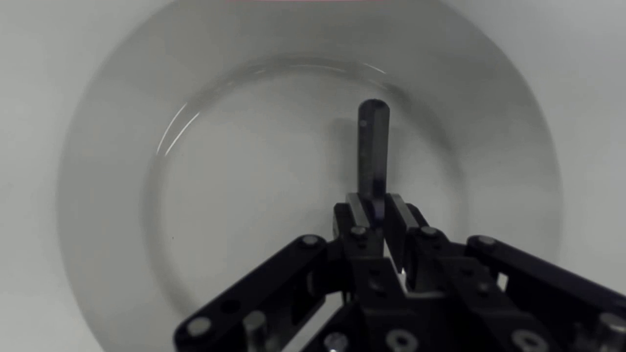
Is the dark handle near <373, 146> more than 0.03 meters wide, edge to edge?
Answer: Nope
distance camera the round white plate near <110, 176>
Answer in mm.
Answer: 181 millimeters
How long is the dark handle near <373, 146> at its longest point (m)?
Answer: 0.053 meters
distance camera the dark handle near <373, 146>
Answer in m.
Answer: 0.166 meters
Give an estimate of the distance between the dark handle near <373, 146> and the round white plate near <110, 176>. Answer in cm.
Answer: 14.1 centimeters
